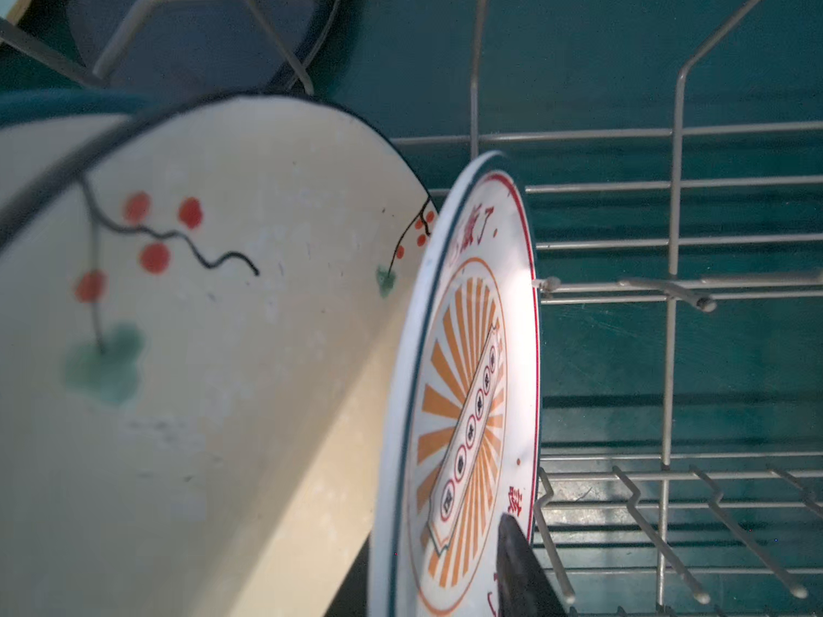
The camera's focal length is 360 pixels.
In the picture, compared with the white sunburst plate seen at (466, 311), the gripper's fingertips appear lower.
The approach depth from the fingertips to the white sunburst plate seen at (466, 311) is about 42 mm.
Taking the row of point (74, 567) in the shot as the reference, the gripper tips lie above it.
